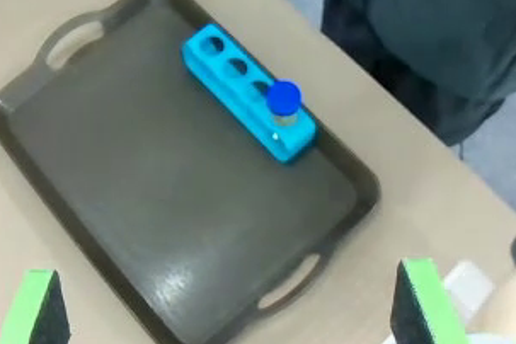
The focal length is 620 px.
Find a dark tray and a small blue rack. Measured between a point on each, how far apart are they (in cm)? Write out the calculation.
Dark tray: at (191, 220), depth ≈ 65.8 cm
Small blue rack: at (217, 62), depth ≈ 67.0 cm
Offset in the image plane ≈ 17.3 cm
Depth offset = 67.0 − 65.8 = 1.2 cm
Distance = √(offset in the image plane² + depth offset²) = √(17.3² + 1.2²) = 17.3 cm
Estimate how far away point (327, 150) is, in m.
0.670
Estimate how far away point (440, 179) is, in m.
0.665
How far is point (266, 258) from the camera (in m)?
0.638
